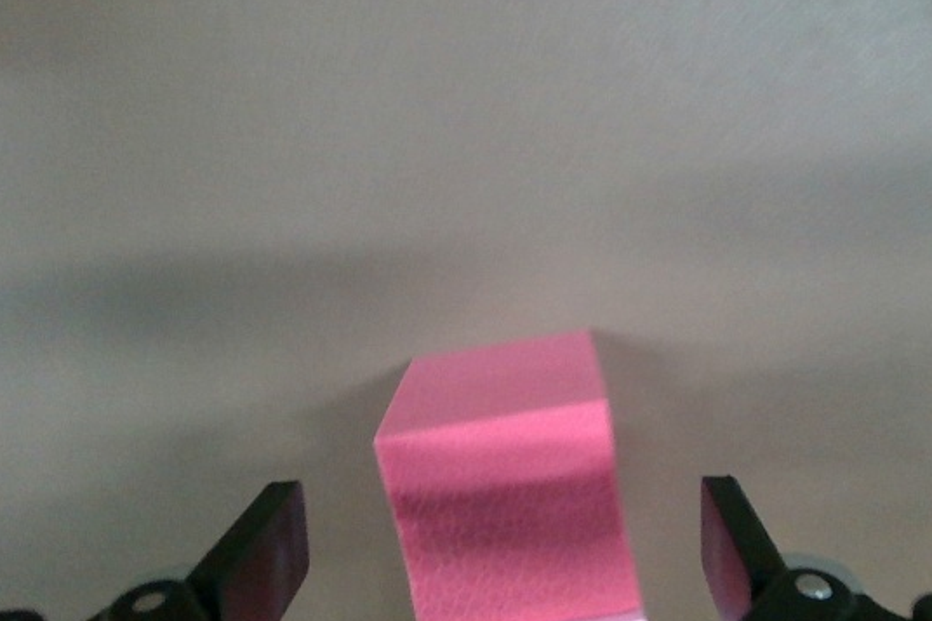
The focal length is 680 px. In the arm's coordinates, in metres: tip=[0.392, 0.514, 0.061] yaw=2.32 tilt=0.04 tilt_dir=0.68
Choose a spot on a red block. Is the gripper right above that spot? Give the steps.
Red block: at (503, 508)
Going straight down, the gripper lands at: (505, 487)
Error right in the image ≈ 0.000 m
Error up in the image ≈ -0.001 m
Image right, in the arm's axes = (cos(yaw), sin(yaw)) = (cos(2.32), sin(2.32)) = (-0.681, 0.732)
Image up, in the arm's axes = (-sin(yaw), cos(yaw)) = (-0.732, -0.681)
Move = error right * image right + error up * image up = 0.000 * (-0.681, 0.732) + (-0.001) * (-0.732, -0.681) = (0.001, 0.001) m
Target = tip + move = (0.392, 0.514) + (0.001, 0.001) = (0.393, 0.515) m
Length of the move = sqrt(0.001^2 + 0.001^2) = 0.001 m
Lined up (within 0.02 m)? 0.001 < 0.02, so yes
